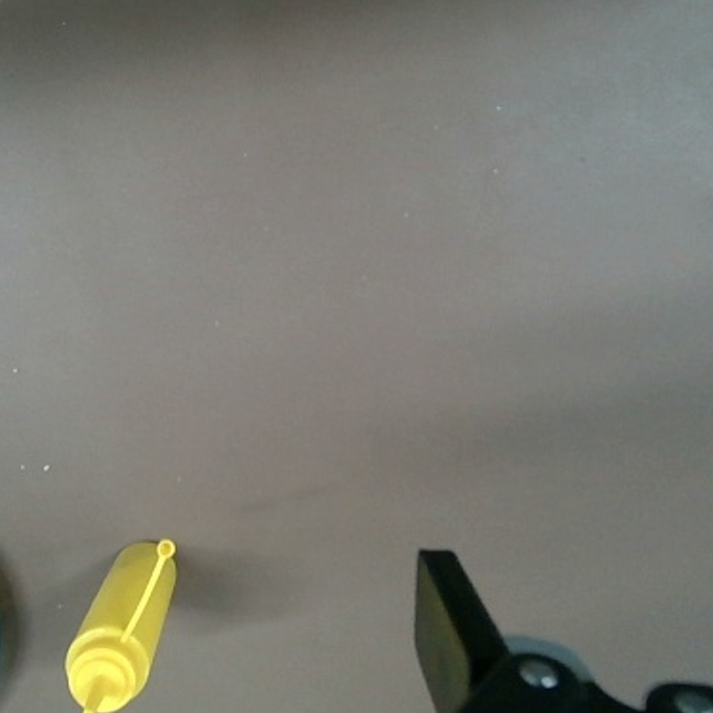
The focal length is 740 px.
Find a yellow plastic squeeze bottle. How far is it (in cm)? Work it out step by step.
Pixel: (109, 656)
Edge pixels: (90, 611), (157, 644)
Size in the image = √((157 − 90)² + (644 − 611)²) = 75 px
Actual size ≈ 4.5 cm
Depth = focal length × actual size ÷ size in the image = 740 × 4.5 ÷ 75 = 44.4 cm
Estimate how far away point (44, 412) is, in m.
0.553
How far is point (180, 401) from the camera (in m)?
0.551
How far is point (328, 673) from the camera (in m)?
0.557
